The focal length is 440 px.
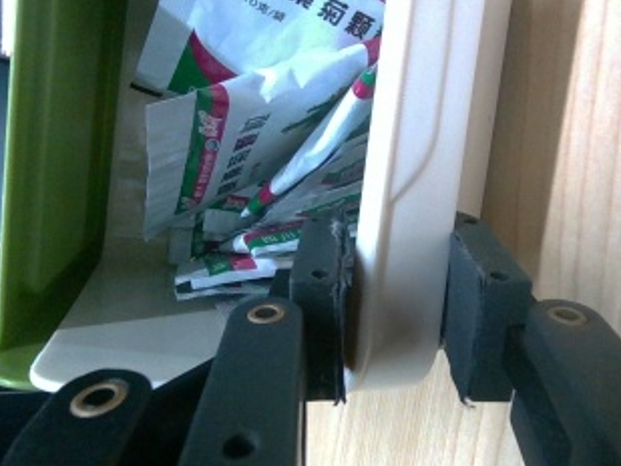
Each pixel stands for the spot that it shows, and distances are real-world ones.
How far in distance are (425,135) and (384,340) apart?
0.042 metres

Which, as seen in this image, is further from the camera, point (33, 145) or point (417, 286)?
point (33, 145)

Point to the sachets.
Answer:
[256, 153]

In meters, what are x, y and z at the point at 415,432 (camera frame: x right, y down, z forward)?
(0.041, 0.078, 0.166)

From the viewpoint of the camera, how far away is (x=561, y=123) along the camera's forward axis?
0.113 meters

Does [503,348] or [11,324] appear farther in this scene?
[11,324]

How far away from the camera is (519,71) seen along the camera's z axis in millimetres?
128

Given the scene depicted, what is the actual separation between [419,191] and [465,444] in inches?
3.91

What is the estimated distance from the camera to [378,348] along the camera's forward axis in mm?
88

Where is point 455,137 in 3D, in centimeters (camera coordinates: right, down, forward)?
(2.9, -1.9, 8.6)

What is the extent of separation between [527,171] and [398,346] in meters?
0.071

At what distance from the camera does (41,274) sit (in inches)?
4.64

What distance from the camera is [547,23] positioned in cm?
12.0

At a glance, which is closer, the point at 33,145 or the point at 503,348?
the point at 503,348

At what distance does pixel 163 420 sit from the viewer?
0.208ft

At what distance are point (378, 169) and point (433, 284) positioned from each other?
26 mm

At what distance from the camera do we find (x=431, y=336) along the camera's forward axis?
3.54 inches

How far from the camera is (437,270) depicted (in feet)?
0.289
